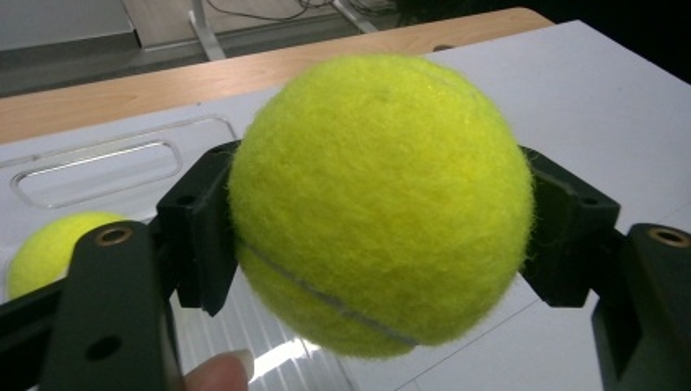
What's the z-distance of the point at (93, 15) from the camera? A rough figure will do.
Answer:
about 1.48 meters
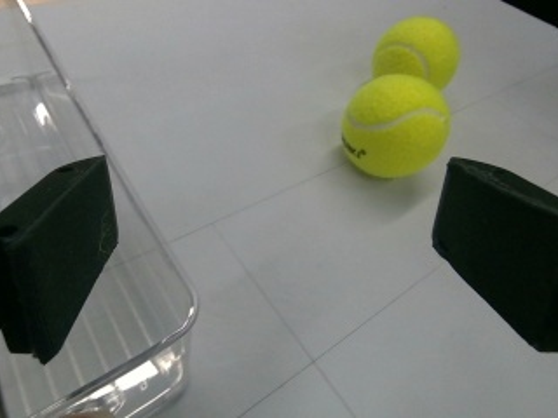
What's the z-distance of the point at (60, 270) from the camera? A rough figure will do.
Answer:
about 0.07 meters
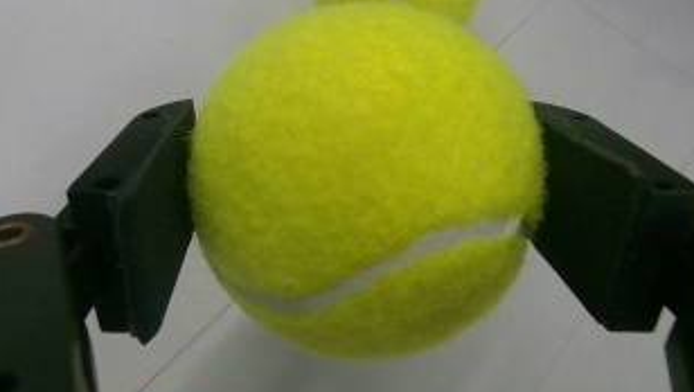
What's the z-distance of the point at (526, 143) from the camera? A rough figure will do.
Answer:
about 0.09 meters
